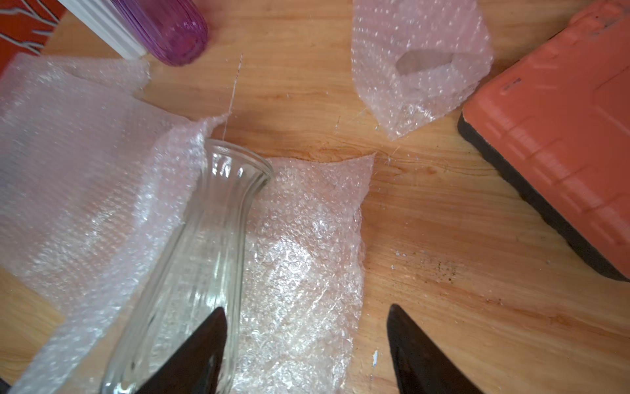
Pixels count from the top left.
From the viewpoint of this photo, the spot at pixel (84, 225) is 0.330 m away.
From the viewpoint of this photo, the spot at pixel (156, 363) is 0.247 m away.
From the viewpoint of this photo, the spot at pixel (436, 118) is 0.225 m away.
